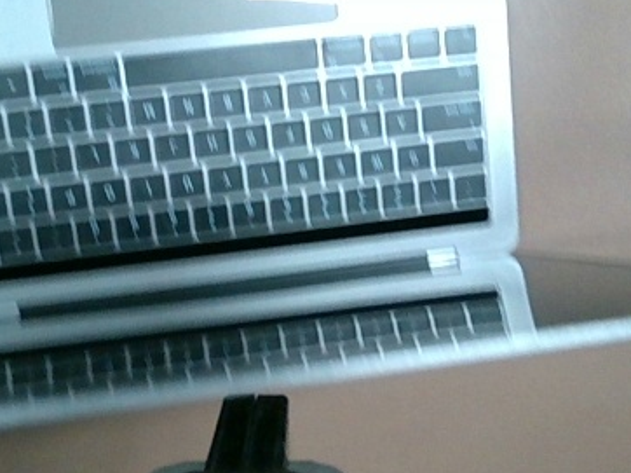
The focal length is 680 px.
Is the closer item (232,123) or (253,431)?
(253,431)

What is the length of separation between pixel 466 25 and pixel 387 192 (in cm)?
9.2

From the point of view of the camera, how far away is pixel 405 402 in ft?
1.22

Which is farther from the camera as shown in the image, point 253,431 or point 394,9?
point 394,9

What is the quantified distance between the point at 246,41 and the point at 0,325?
18.3 centimetres

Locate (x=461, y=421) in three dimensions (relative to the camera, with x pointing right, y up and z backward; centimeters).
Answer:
(7.9, -10.0, -38.0)

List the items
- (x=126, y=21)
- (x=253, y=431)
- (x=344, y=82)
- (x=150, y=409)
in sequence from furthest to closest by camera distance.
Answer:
(x=150, y=409) → (x=344, y=82) → (x=126, y=21) → (x=253, y=431)

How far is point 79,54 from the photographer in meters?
0.31

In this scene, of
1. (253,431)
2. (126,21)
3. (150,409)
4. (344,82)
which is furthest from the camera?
(150,409)

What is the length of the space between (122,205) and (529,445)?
258mm

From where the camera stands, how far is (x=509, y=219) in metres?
0.35

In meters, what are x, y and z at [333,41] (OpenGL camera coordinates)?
(0.009, 0.095, -0.321)

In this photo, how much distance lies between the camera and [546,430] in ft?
1.27

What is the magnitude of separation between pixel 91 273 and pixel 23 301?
0.04 metres

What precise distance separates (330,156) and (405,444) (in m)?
0.16

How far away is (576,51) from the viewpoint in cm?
34.4

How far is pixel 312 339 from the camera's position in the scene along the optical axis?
1.106 feet

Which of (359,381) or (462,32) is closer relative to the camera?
(462,32)

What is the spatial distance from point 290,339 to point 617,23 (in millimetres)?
233

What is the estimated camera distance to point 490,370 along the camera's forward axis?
37.6 cm

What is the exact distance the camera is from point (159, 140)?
0.32m

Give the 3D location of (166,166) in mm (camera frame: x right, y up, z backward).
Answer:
(-72, 34, -323)

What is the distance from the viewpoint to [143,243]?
1.079ft
